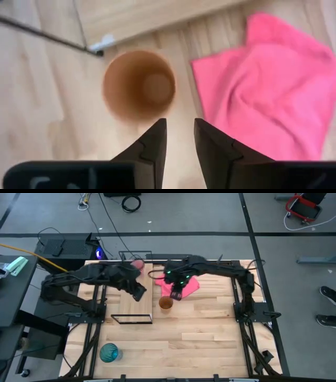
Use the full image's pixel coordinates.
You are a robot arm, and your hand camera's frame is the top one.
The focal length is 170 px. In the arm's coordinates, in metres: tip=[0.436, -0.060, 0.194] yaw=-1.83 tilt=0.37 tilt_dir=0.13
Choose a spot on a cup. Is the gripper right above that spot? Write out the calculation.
Cup: at (139, 83)
Going straight down, the gripper lands at: (188, 104)
Gap right in the picture: about -0.085 m
Gap up in the picture: about 0.036 m
Picture right, in the arm's axes = (cos(yaw), sin(yaw)) = (cos(-1.83), sin(-1.83)) = (-0.256, -0.967)
Picture up, in the arm's axes = (-sin(yaw), cos(yaw)) = (0.967, -0.256)
Move = gap right * picture right + gap up * picture up = -0.085 * (-0.256, -0.967) + 0.036 * (0.967, -0.256) = (0.057, 0.073) m
New position = tip + move = (0.436, -0.060) + (0.057, 0.073) = (0.493, 0.013) m
Length of the move = sqrt(0.057^2 + 0.073^2) = 0.093 m
Lined up (within 0.02 m)? 0.093 >= 0.02, so no
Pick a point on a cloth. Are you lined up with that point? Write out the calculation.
Cloth: at (262, 90)
Going straight down, the gripper lands at: (188, 104)
Gap right in the picture: about 0.117 m
Gap up in the picture: about 0.026 m
Picture right, in the arm's axes = (cos(yaw), sin(yaw)) = (cos(-1.83), sin(-1.83)) = (-0.256, -0.967)
Picture up, in the arm's axes = (-sin(yaw), cos(yaw)) = (0.967, -0.256)
Move = gap right * picture right + gap up * picture up = 0.117 * (-0.256, -0.967) + 0.026 * (0.967, -0.256) = (-0.005, -0.120) m
New position = tip + move = (0.436, -0.060) + (-0.005, -0.120) = (0.431, -0.180) m
Length of the move = sqrt((-0.005)^2 + (-0.120)^2) = 0.120 m
Lined up (within 0.02 m)? 0.120 >= 0.02, so no
